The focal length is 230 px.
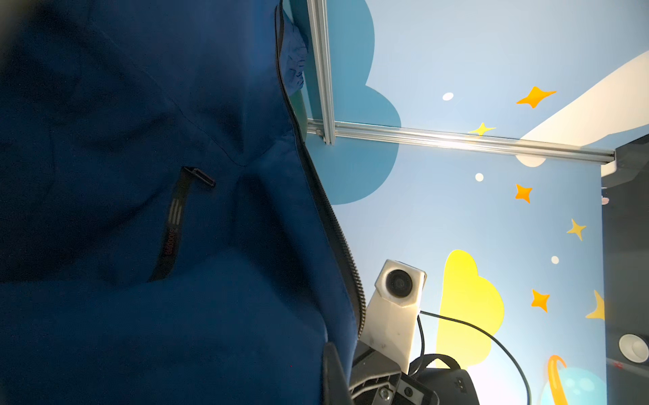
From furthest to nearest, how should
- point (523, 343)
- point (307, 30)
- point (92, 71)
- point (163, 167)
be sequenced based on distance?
point (523, 343)
point (307, 30)
point (163, 167)
point (92, 71)

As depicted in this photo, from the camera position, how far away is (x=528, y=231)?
66.3cm

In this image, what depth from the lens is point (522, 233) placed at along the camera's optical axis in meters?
0.664

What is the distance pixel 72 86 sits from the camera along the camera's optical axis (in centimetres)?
13.7

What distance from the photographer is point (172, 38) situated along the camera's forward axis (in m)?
0.163

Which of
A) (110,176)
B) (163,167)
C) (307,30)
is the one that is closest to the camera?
(110,176)

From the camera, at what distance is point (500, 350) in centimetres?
62.6

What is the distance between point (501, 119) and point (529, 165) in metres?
0.184

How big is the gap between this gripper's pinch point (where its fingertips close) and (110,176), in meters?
0.187

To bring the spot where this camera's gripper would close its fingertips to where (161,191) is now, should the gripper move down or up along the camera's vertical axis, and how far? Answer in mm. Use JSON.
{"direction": "up", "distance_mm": 76}

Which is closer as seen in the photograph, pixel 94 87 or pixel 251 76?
pixel 94 87

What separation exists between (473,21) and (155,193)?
0.585m

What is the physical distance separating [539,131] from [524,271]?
1.217 ft

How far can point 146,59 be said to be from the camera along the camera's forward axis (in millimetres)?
158

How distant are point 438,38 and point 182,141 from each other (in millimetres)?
528

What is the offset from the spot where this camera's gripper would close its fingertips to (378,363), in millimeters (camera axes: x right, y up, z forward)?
(46, -52, 84)

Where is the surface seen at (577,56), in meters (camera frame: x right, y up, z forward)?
(0.499, 0.304, 0.443)

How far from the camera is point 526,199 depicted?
0.676 meters

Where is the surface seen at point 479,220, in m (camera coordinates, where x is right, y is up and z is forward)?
(0.477, 0.004, 0.681)

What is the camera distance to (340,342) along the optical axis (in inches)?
4.57

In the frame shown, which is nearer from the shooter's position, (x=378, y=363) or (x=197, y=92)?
(x=378, y=363)

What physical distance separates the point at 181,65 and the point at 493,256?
0.810 metres

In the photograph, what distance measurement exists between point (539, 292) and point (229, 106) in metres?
0.869

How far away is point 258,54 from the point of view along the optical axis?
23.9 cm

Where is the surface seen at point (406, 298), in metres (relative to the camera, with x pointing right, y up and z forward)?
(0.069, -0.057, 0.182)

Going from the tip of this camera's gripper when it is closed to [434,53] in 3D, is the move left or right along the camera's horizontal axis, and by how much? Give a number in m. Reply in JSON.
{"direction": "right", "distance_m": 0.249}

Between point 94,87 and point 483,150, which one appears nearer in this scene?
point 94,87
